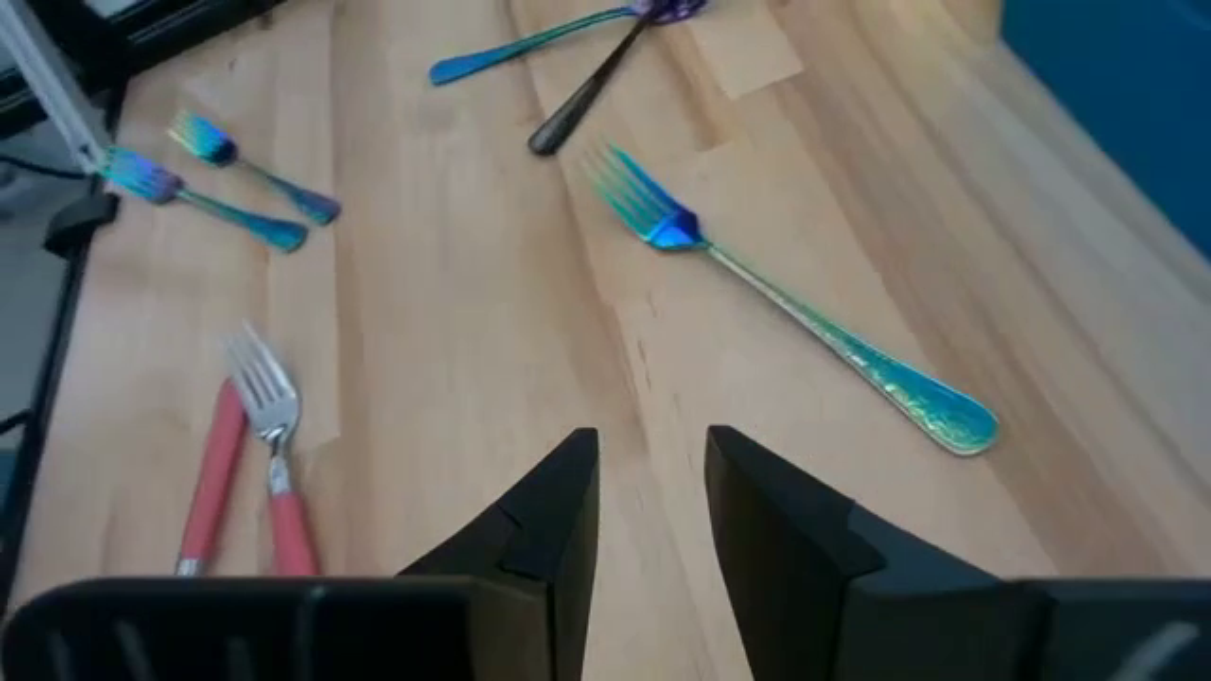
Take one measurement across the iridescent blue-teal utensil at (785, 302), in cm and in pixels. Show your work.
True span ≈ 21.7 cm
Endpoints: (589, 165), (988, 445)
Span in pixels = √((988 − 589)² + (445 − 165)²) = 487 px
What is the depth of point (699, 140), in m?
0.306
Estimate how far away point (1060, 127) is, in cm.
25.3
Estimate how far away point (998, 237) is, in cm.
24.0
